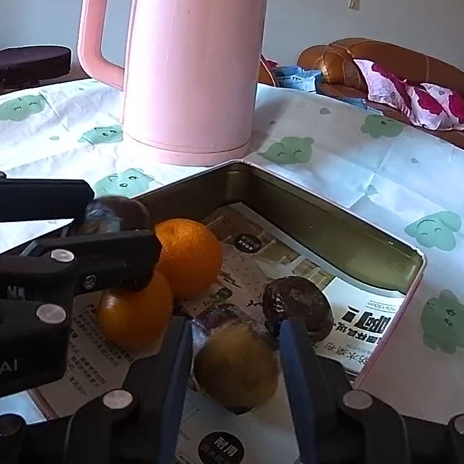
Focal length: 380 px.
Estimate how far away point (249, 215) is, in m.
0.28
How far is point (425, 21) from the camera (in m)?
2.61
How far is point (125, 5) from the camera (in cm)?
179.5
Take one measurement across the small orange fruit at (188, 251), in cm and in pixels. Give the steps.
Real span ≈ 4.3 cm
Endpoints: (187, 219), (190, 297)
Span in pixels = √((190 - 187)² + (297 - 219)²) = 78 px
